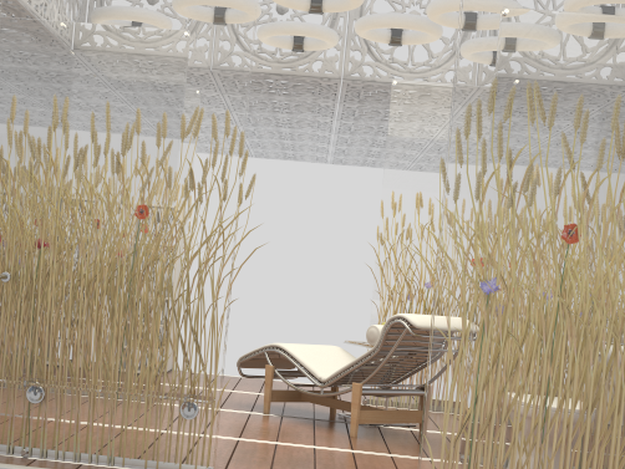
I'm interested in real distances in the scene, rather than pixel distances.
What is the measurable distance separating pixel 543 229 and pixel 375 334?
3152mm

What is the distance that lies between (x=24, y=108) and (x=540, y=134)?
8.20 feet

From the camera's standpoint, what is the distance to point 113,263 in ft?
16.8

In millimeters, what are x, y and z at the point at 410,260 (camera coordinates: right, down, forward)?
(771, 209, 8870)

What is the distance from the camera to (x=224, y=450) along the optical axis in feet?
19.4

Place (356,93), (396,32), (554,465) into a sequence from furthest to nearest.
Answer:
(356,93) > (396,32) > (554,465)

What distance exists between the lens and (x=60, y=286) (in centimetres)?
512

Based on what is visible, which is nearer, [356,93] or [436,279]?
[436,279]

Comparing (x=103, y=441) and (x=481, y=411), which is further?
(x=103, y=441)

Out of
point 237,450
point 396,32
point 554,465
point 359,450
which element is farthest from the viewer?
point 396,32

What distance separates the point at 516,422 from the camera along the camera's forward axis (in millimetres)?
3851

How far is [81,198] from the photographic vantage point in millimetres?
5130

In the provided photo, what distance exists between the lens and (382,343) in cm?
685

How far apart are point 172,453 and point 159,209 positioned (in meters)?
1.14

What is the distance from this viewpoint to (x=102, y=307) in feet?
16.8

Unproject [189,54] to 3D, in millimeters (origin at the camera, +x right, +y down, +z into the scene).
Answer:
(-575, -844, 5158)

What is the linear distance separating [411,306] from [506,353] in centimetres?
500

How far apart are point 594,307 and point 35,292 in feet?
8.48

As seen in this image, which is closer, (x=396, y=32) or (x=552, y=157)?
(x=552, y=157)

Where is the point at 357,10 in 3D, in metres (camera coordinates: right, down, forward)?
(0.41, -2.06, 10.28)

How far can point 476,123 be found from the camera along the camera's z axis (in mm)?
3890

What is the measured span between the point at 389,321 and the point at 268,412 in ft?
4.27

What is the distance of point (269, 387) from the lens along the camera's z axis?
7616 mm
